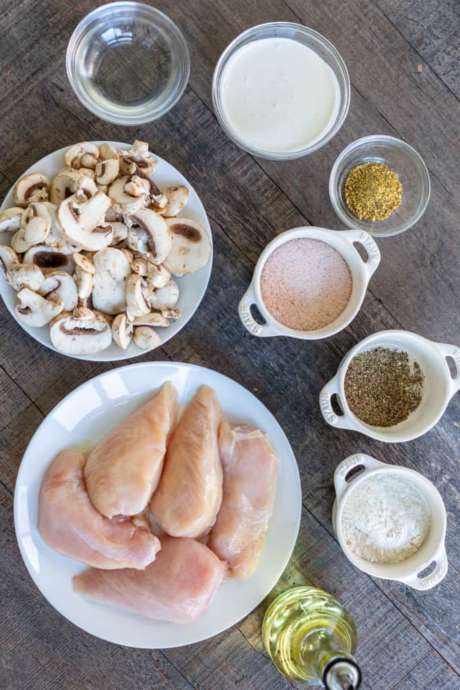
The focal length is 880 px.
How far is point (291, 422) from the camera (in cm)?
86.2
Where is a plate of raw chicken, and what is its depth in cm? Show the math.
Location: (157, 505)
Endpoints: (48, 598), (267, 410)
Size in the image = √((267 − 48)² + (598 − 410)²) = 289 px
Physical size ≈ 26.8 cm
Distance = focal length × physical size ÷ size in the image = 880 × 26.8 ÷ 289 = 81.6 cm
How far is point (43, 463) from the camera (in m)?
0.810
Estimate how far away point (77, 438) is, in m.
0.822
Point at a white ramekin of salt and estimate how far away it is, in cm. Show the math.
Location: (310, 282)
Endpoints: (243, 323), (374, 242)
Size in the image = √((374 − 243)² + (323 − 242)²) = 154 px
Physical size ≈ 14.3 cm
Distance = focal length × physical size ÷ size in the image = 880 × 14.3 ÷ 154 = 81.7 cm
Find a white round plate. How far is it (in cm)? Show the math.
Location: (91, 428)
Endpoints: (112, 372), (190, 643)
Size in the image = √((190 − 112)² + (643 − 372)²) = 282 px
Physical size ≈ 26.3 cm
Distance = focal length × physical size ÷ size in the image = 880 × 26.3 ÷ 282 = 82.1 cm
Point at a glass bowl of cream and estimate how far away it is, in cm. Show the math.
Location: (280, 90)
Endpoints: (215, 68), (346, 114)
Size in the image = √((346 − 215)² + (114 − 68)²) = 139 px
Physical size ≈ 13.0 cm
Distance = focal length × physical size ÷ size in the image = 880 × 13.0 ÷ 139 = 82.3 cm
